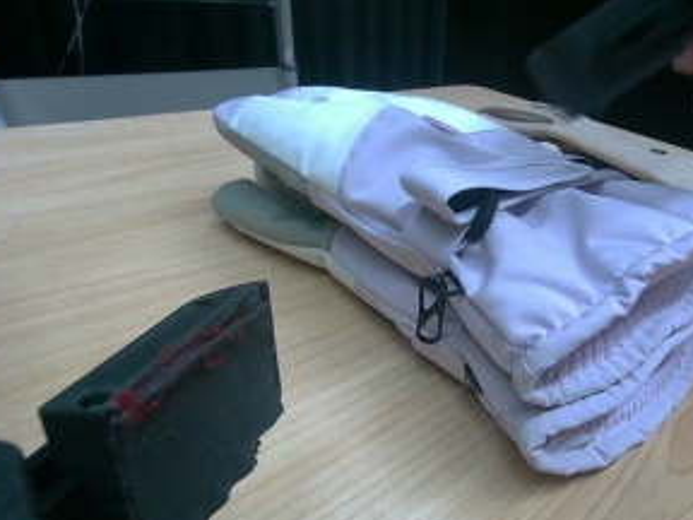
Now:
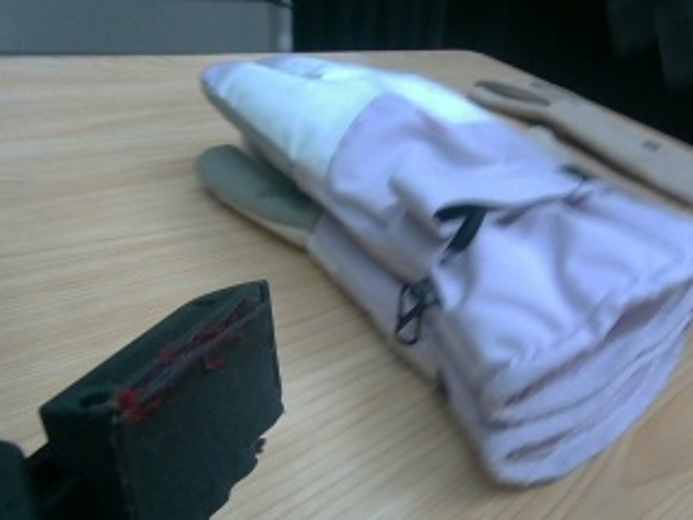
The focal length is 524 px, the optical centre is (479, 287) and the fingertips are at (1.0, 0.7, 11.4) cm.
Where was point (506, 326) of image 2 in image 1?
[531, 303]
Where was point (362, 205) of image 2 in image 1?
[375, 211]
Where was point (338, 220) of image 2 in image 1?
[352, 229]
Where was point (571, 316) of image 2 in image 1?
[597, 288]
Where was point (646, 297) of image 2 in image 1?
[673, 262]
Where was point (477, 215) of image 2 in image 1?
[491, 202]
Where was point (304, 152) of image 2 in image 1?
[315, 167]
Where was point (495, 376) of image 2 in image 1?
[526, 351]
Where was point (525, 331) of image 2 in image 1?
[551, 306]
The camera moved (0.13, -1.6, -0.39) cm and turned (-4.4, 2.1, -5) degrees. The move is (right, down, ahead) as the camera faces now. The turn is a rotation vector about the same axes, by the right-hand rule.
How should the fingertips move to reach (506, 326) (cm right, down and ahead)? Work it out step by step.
In image 1: (531, 303)
Lens distortion: small
Corrected for the turn = (531, 303) rotated by (4.4, -2.1, 5) degrees = (512, 266)
Disparity in y = 266 − 326 = -60 px
Pixels from centre = 266 − 287 = -21 px
Depth = (focal length × move down − pixels from centre × move ahead) / disparity = (524 × (-1.6) − (-21) × (-0.39)) / (-60) = (-838.4 − 8.19) / (-60) = -846.59 / (-60) = 14.1 cm
Right of the camera = (x − centre x) × depth / focal length = (506 − 479) × 14.1 / 524 = 0.7 cm
Down from the camera = (y − centre y) × depth / focal length = (326 − 287) × 14.1 / 524 = 1.0 cm
From the fingertips = (right, down, depth) − fingertips = (0.7, 1.0, 14.1) − (1.0, 0.7, 11.4) = (-0.3, 0.3, 2.7) cm
Is that point where the fingertips would close? no
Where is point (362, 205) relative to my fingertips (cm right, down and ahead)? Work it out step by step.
In image 1: (375, 211)
Lens distortion: small
Corrected for the turn = (375, 211) rotated by (4.4, -2.1, 5) degrees = (362, 159)
Disparity in y = 159 − 205 = -46 px
Pixels from centre = 159 − 287 = -128 px
Depth = (focal length × move down − pixels from centre × move ahead) / disparity = (524 × (-1.6) − (-128) × (-0.39)) / (-46) = (-838.4 − 49.92) / (-46) = -888.32 / (-46) = 19.3 cm
Right of the camera = (x − centre x) × depth / focal length = (362 − 479) × 19.3 / 524 = -4.3 cm
Down from the camera = (y − centre y) × depth / focal length = (205 − 287) × 19.3 / 524 = -3.0 cm
From the fingertips = (right, down, depth) − fingertips = (-4.3, -3.0, 19.3) − (1.0, 0.7, 11.4) = (-5.3, -3.7, 7.9) cm
Is that point where the fingertips would close? no
